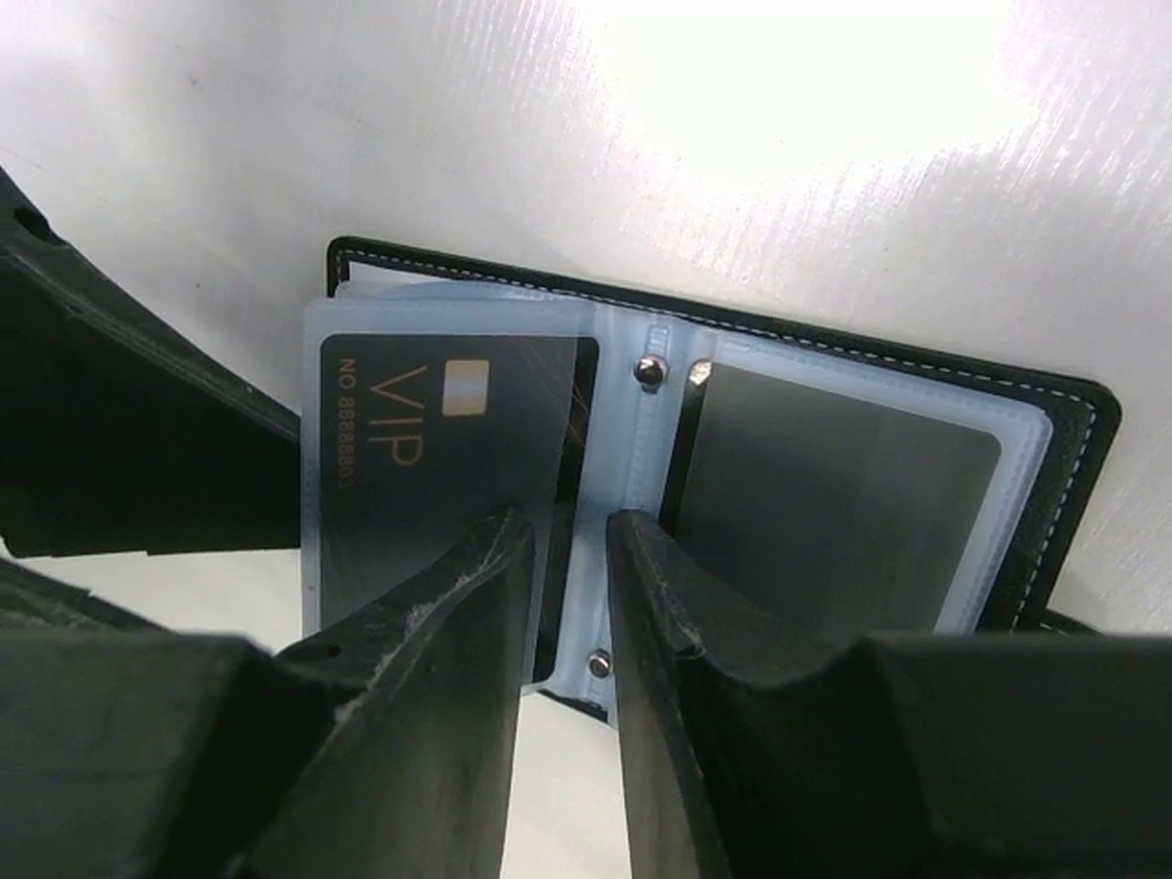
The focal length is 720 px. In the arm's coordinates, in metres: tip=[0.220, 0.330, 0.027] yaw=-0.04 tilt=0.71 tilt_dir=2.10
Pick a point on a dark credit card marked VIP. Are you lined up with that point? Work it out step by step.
Dark credit card marked VIP: pixel (449, 431)
Going straight down, the gripper lands at: (569, 523)
Gap right in the image ≈ -0.015 m
Gap up in the image ≈ 0.022 m
Image right, in the arm's axes = (cos(yaw), sin(yaw)) = (cos(-0.04), sin(-0.04)) = (0.999, -0.040)
Image up, in the arm's axes = (-sin(yaw), cos(yaw)) = (0.040, 0.999)
Move = gap right × image right + gap up × image up = -0.015 × (0.999, -0.040) + 0.022 × (0.040, 0.999) = (-0.014, 0.023) m
Target = tip + move = (0.220, 0.330) + (-0.014, 0.023) = (0.206, 0.353) m
Length of the move = √((-0.014)² + 0.023²) = 0.027 m
Lined up (within 0.02 m)? 0.027 ≥ 0.02, so no
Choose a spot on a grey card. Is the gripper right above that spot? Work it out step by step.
Grey card: pixel (834, 506)
Going straight down, the gripper lands at: (569, 523)
Gap right in the image ≈ 0.052 m
Gap up in the image ≈ 0.011 m
Image right, in the arm's axes = (cos(yaw), sin(yaw)) = (cos(-0.04), sin(-0.04)) = (0.999, -0.040)
Image up, in the arm's axes = (-sin(yaw), cos(yaw)) = (0.040, 0.999)
Move = gap right × image right + gap up × image up = 0.052 × (0.999, -0.040) + 0.011 × (0.040, 0.999) = (0.052, 0.009) m
Target = tip + move = (0.220, 0.330) + (0.052, 0.009) = (0.272, 0.339) m
Length of the move = √(0.052² + 0.009²) = 0.053 m
Lined up (within 0.02 m)? 0.053 ≥ 0.02, so no
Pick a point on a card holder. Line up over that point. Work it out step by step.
Card holder: pixel (1046, 436)
Going straight down, the gripper lands at: (569, 523)
Gap right in the image ≈ 0.083 m
Gap up in the image ≈ 0.027 m
Image right, in the arm's axes = (cos(yaw), sin(yaw)) = (cos(-0.04), sin(-0.04)) = (0.999, -0.040)
Image up, in the arm's axes = (-sin(yaw), cos(yaw)) = (0.040, 0.999)
Move = gap right × image right + gap up × image up = 0.083 × (0.999, -0.040) + 0.027 × (0.040, 0.999) = (0.084, 0.024) m
Target = tip + move = (0.220, 0.330) + (0.084, 0.024) = (0.304, 0.354) m
Length of the move = √(0.084² + 0.024²) = 0.087 m
Lined up to begin with (within 0.02 m)? 0.087 ≥ 0.02, so no
